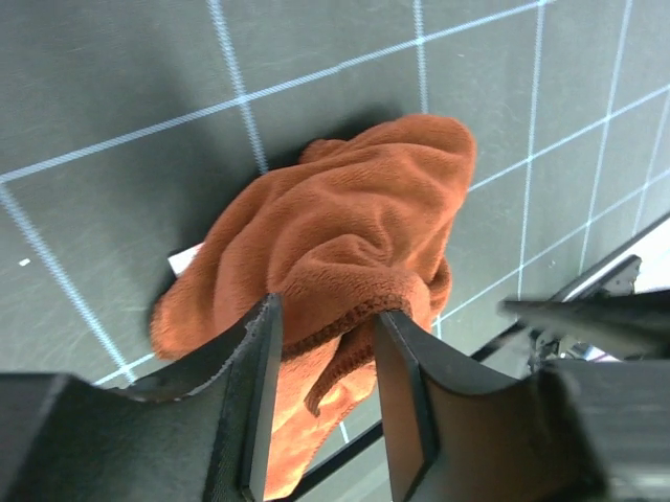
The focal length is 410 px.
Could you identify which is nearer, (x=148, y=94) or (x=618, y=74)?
(x=148, y=94)

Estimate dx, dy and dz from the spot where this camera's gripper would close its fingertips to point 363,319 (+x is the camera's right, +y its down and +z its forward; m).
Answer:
(0.013, 0.005, -0.007)

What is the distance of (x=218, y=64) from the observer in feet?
0.591

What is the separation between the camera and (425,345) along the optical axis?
9.5 cm

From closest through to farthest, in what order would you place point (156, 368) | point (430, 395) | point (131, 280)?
1. point (430, 395)
2. point (131, 280)
3. point (156, 368)

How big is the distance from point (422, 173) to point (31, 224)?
175 mm

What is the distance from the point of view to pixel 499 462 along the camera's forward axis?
0.048m

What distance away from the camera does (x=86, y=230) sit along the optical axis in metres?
0.179

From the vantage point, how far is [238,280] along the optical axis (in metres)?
0.188

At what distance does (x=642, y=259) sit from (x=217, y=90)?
1.884 ft

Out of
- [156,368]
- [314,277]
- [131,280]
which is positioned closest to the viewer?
[314,277]

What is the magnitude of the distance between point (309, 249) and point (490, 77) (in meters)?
0.186

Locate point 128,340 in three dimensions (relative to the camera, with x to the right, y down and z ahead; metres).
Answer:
(-0.106, 0.045, 0.209)

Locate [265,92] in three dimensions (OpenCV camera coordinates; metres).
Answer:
(-0.034, -0.077, 0.196)

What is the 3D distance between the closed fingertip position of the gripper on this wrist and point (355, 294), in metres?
0.012

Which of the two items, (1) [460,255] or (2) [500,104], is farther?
(1) [460,255]

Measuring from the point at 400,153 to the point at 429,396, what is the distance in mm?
151

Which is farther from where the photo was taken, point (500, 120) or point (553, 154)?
point (553, 154)

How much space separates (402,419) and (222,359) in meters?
0.041

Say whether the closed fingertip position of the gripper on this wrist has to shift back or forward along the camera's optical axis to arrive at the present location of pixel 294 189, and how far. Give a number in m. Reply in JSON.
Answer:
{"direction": "forward", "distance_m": 0.037}

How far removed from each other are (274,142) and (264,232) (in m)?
0.051

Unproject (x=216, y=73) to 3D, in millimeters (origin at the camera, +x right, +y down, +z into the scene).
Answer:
(-53, -80, 181)

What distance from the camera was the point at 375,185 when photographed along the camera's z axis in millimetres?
193

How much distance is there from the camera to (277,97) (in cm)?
20.0

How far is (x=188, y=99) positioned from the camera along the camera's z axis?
0.589 ft

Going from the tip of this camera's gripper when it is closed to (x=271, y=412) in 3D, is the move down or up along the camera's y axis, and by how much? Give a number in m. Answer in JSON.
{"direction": "down", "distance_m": 0.030}

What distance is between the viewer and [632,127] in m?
0.390
